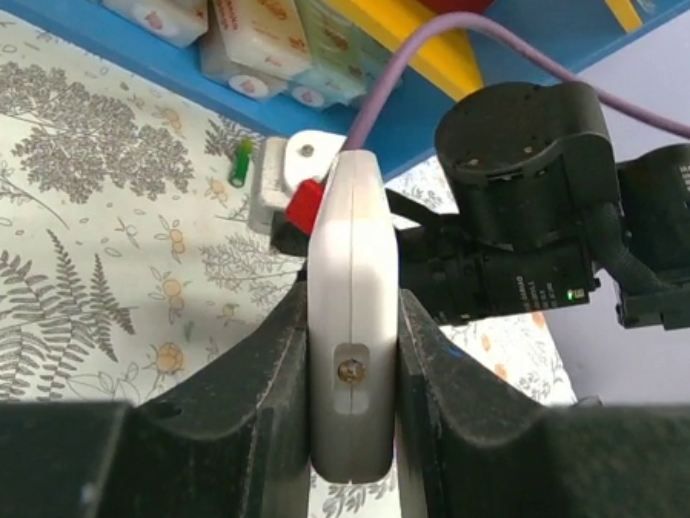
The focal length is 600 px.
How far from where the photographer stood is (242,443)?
0.214 feet

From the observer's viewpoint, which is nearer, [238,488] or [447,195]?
[238,488]

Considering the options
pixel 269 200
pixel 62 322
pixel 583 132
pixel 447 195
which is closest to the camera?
pixel 583 132

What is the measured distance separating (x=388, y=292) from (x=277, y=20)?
39.0 cm

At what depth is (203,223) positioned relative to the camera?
1.339 ft

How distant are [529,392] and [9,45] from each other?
600 mm

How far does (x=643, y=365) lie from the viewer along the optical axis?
0.799 m

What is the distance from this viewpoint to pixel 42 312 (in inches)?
11.93

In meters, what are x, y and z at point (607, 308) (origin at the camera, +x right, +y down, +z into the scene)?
(0.361, 0.067, 0.820)

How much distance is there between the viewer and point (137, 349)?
1.101ft

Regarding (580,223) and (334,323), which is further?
(580,223)

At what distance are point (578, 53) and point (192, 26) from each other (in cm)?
29.9

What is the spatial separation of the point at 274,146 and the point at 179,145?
174 millimetres

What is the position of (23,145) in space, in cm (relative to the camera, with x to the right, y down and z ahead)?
(-17.5, -6.2, 32.8)

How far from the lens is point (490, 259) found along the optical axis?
0.964 feet

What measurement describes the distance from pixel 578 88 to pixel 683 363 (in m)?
0.659

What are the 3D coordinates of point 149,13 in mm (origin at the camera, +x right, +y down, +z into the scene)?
(-133, -167, 402)

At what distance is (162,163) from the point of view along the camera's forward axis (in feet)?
1.312

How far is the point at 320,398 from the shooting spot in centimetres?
11.3

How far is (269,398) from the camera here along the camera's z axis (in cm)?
8.2

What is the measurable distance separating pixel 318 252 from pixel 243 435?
0.049 metres

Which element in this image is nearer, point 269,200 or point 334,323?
point 334,323

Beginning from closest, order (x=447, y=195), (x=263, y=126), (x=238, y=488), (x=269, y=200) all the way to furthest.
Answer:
(x=238, y=488)
(x=269, y=200)
(x=263, y=126)
(x=447, y=195)
